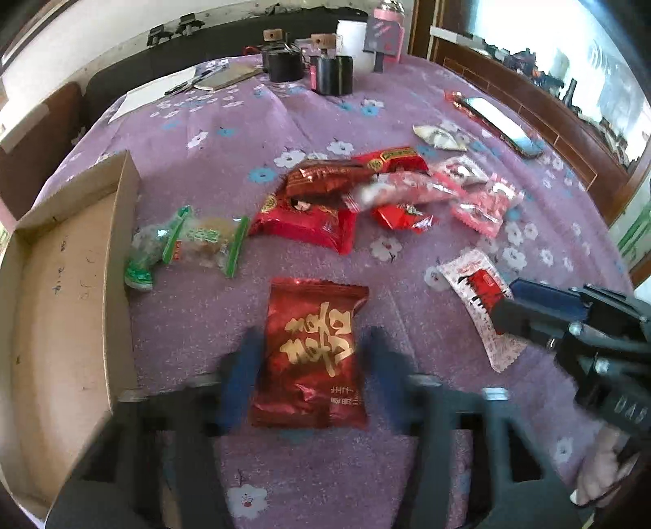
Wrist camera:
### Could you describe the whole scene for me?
A table covered with a purple floral cloth holds an assortment of wrapped snacks, many of them in shiny red packaging, with an open cardboard box on the left. Dark mugs, a white cup and some papers sit toward the back. Black gripper jaws reach in from the bottom, and another dark mechanical device is visible on the right.

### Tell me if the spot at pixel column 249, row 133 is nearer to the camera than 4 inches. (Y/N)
N

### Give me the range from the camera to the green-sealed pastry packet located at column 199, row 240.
5.5 inches

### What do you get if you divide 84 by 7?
84 divided by 7 is 12.

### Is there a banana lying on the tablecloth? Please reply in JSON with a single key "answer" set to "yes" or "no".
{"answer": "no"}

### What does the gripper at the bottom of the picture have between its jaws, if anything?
Its open jaws are on either side of a shiny red packet with gold lettering, but it doesn't appear to be gripping it yet.

